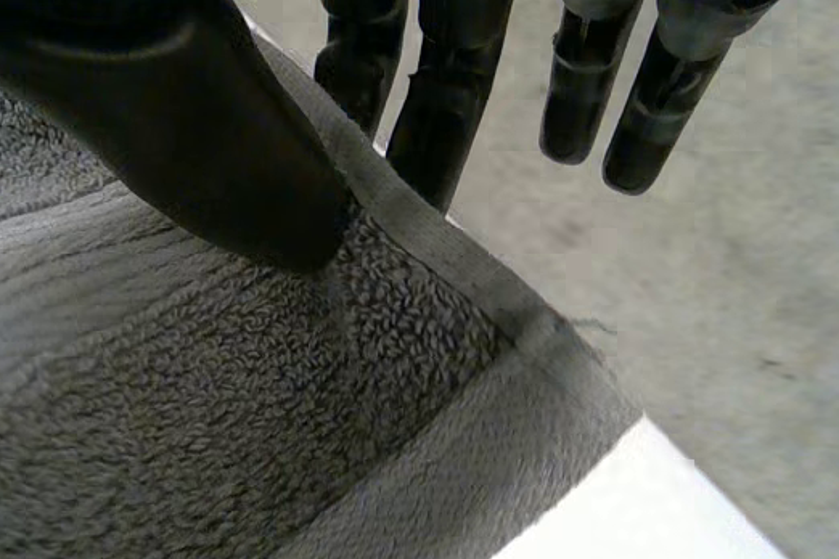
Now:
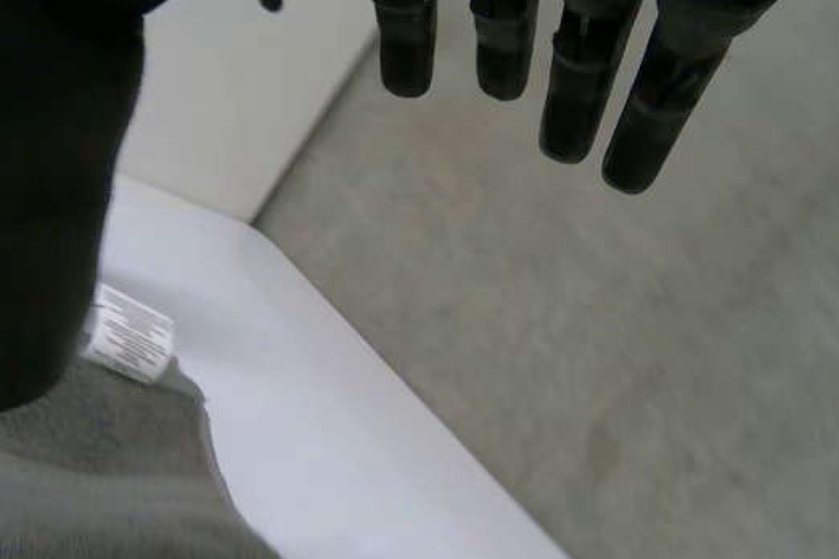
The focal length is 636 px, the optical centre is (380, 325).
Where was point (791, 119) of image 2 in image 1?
out of view
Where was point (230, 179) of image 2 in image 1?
out of view
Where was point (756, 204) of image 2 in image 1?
out of view
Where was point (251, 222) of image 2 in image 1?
out of view
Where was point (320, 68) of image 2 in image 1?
out of view
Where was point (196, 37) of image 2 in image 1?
out of view
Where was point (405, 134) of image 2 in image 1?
out of view
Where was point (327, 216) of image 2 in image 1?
out of view
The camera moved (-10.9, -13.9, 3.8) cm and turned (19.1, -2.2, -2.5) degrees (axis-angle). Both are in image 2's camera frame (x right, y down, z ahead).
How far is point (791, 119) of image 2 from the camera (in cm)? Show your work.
Match in image 1: out of view, so can't triangulate
Depth: about 58.9 cm
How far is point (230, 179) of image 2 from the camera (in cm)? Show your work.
Match in image 1: out of view, so can't triangulate
Depth: about 89.5 cm
